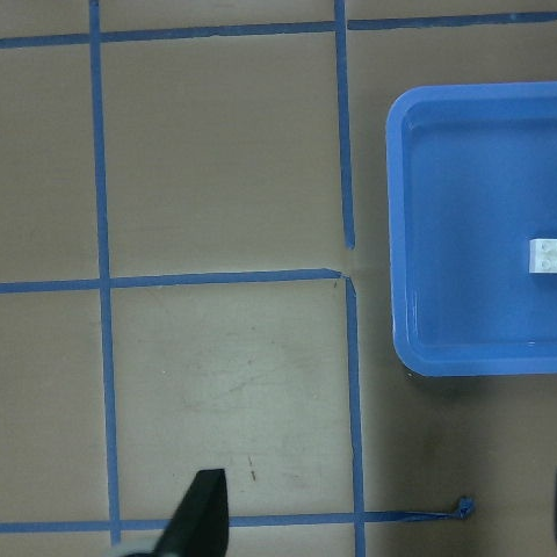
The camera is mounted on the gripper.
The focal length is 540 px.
How far ahead, along the approach direction, is the tray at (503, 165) from the gripper fingers? -> Moving straight along its axis, the tool tip reaches the level of the tray after 0.374 metres.
by how far is the tray above or below the gripper axis in the wrist cam image -> In the wrist view, the vertical jog that puts the tool tip in line with the tray is 0.130 metres up.
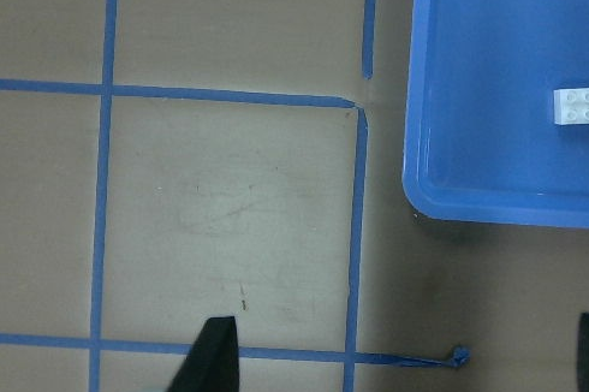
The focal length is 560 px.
How far ahead, along the approach direction, is the block at (573, 104) from the gripper fingers? -> Moving straight along its axis, the tool tip reaches the level of the block at (573, 104) after 0.343 metres.
by how far is the block at (573, 104) above or below the gripper axis in the wrist cam image -> In the wrist view, the vertical jog that puts the tool tip in line with the block at (573, 104) is 0.037 metres up.
